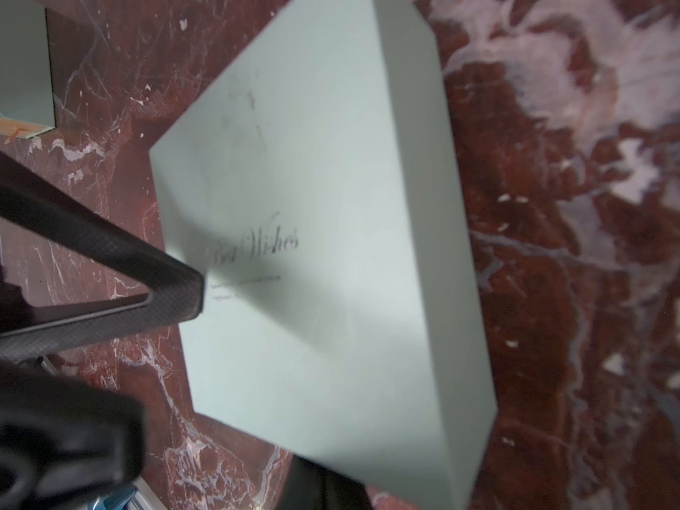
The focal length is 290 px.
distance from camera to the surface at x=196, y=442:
7 in
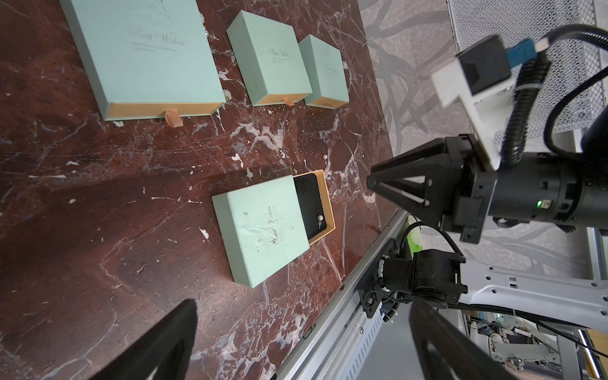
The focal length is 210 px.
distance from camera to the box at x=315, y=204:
13 in
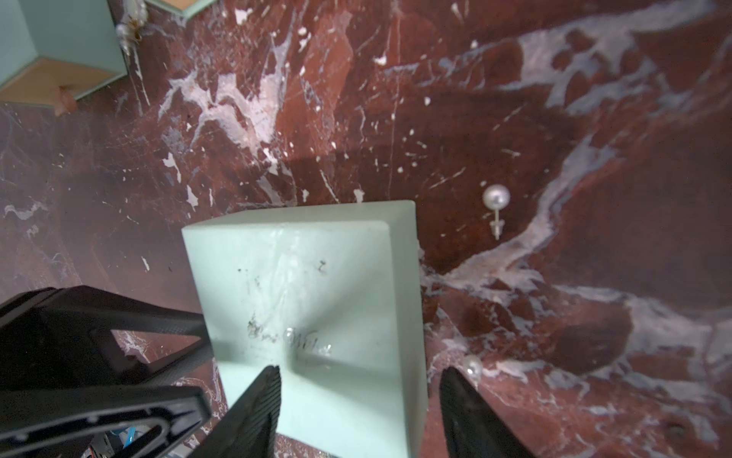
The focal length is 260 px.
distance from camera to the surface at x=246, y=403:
3 in
